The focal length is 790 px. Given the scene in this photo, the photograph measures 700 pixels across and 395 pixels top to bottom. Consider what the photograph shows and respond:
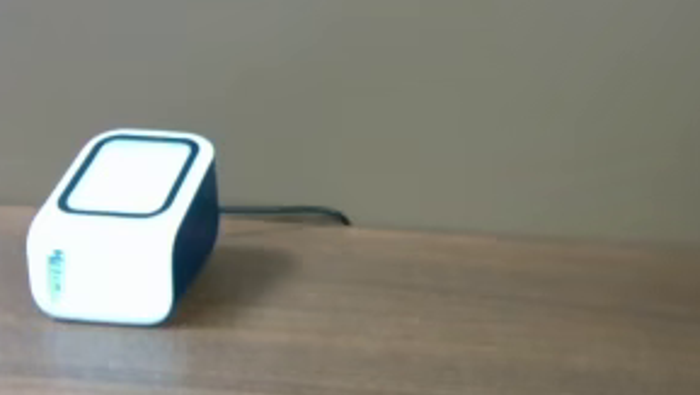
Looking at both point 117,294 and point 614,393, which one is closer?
point 614,393

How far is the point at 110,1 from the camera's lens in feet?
2.082

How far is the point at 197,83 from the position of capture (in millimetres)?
645

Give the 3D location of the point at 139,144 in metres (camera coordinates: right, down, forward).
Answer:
(-0.138, -0.035, 0.569)

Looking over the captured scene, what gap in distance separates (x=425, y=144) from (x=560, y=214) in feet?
0.406

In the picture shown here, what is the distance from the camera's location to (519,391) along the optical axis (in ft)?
1.404

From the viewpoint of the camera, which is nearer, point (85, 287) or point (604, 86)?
point (85, 287)

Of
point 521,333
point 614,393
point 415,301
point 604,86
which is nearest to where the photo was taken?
point 614,393

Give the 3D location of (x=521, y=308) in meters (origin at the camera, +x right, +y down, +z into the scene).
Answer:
(0.117, 0.075, 0.520)

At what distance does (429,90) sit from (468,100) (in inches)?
1.20

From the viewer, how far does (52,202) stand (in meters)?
0.529

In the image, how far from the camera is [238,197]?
67.5cm

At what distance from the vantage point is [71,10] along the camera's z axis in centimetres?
64.3

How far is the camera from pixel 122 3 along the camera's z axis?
0.633 metres

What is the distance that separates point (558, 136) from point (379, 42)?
15.4cm

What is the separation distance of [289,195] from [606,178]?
25.8 centimetres

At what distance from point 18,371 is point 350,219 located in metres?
0.279

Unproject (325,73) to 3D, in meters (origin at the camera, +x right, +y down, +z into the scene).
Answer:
(-0.015, -0.093, 0.622)

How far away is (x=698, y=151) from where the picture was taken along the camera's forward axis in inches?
22.96

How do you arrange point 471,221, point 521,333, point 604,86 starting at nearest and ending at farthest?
point 521,333
point 604,86
point 471,221

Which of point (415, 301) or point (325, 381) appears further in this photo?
point (415, 301)

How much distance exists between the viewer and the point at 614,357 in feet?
1.498

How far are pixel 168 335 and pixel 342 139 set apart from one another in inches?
8.51
